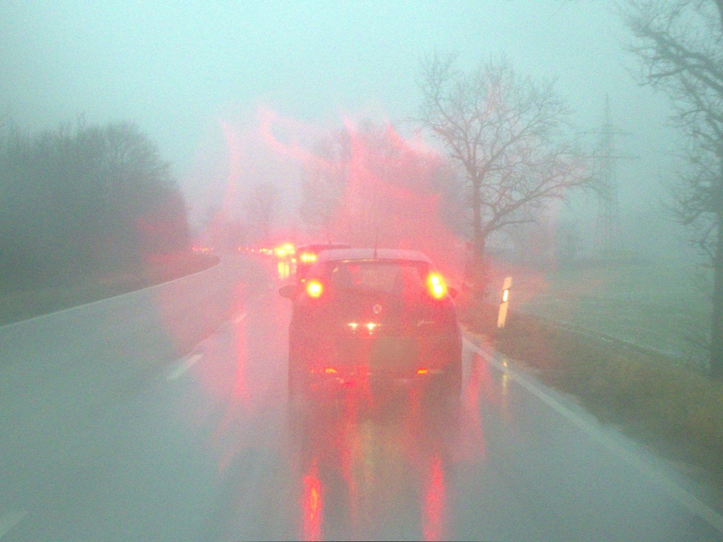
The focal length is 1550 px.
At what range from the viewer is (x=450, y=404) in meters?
13.8

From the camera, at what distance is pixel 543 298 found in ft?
87.8

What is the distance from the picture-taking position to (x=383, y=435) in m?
13.7

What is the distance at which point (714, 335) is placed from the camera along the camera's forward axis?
26878 millimetres

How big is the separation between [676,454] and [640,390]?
4.33 metres

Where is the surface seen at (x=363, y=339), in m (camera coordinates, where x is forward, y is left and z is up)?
(13.78, -0.02, -0.61)

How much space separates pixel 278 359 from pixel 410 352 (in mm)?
1173

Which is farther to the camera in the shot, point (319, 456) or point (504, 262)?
point (504, 262)

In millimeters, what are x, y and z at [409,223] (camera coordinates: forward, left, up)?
(13775, -430, 423)

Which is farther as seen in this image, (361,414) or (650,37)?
(650,37)

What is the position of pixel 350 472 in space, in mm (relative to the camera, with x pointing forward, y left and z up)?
(13717, 98, -1776)

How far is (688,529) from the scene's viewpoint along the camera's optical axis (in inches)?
351

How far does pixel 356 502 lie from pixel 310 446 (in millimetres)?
644

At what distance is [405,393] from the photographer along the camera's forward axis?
13.8 m

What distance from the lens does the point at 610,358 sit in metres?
18.7

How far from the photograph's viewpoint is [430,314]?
1387 cm

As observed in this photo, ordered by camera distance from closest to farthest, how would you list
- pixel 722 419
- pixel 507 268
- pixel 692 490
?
1. pixel 692 490
2. pixel 722 419
3. pixel 507 268

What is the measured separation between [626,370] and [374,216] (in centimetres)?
420

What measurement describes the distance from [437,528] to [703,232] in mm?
14686

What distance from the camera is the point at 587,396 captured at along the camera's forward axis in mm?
15620

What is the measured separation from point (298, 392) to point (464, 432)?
151 centimetres

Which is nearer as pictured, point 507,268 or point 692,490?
point 692,490

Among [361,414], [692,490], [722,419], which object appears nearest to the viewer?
[692,490]
